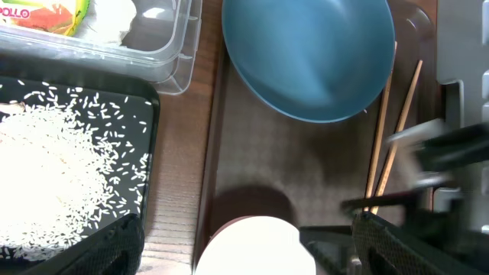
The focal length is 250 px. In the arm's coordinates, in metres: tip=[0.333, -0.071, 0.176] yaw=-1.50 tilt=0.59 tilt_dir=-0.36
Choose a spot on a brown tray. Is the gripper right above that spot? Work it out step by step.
Brown tray: at (287, 163)
Spot straight below the gripper: (200, 181)
Gap right in the picture ≈ 0.102 m
Gap up in the picture ≈ 0.019 m
Picture right, in the arm's axes = (cos(yaw), sin(yaw)) = (cos(-1.50), sin(-1.50)) = (0.071, -0.997)
Picture up, in the arm's axes = (-sin(yaw), cos(yaw)) = (0.997, 0.071)
Move = gap right × picture right + gap up × picture up = 0.102 × (0.071, -0.997) + 0.019 × (0.997, 0.071) = (0.026, -0.100) m
New position = tip + move = (0.333, -0.071) + (0.026, -0.100) = (0.359, -0.171) m
Length of the move = √(0.026² + (-0.100)²) = 0.103 m
Lined up (within 0.02 m)? 0.103 ≥ 0.02, so no
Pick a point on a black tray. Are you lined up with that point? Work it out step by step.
Black tray: at (114, 86)
Spot straight below the gripper: (200, 181)
Gap right in the picture ≈ -0.088 m
Gap up in the picture ≈ 0.095 m
Picture right, in the arm's axes = (cos(yaw), sin(yaw)) = (cos(-1.50), sin(-1.50)) = (0.071, -0.997)
Picture up, in the arm's axes = (-sin(yaw), cos(yaw)) = (0.997, 0.071)
Move = gap right × picture right + gap up × picture up = -0.088 × (0.071, -0.997) + 0.095 × (0.997, 0.071) = (0.088, 0.094) m
New position = tip + move = (0.333, -0.071) + (0.088, 0.094) = (0.421, 0.023) m
Length of the move = √(0.088² + 0.094²) = 0.129 m
Lined up (within 0.02 m)? 0.129 ≥ 0.02, so no
